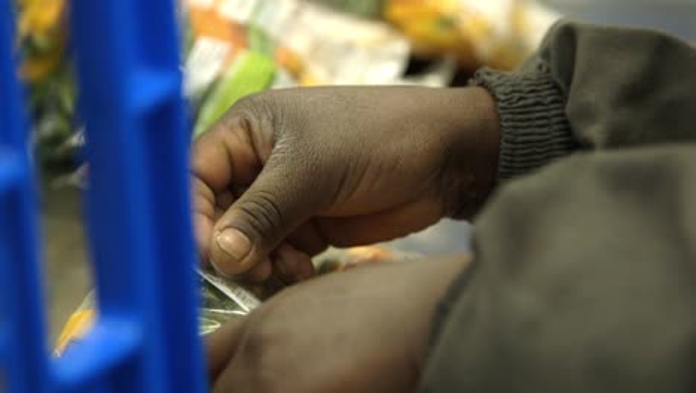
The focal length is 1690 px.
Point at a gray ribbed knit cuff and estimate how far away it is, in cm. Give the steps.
Location: (528, 119)
Edge pixels: (515, 72), (542, 165)
Size in the image = √((542 - 515)² + (165 - 72)²) = 97 px
True size ≈ 5.0 cm
Distance from the camera = focal length · true size / size in the image = 1690 · 5.0 / 97 = 87.1 cm
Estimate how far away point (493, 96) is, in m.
0.89
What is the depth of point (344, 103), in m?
0.88
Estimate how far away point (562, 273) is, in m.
0.59
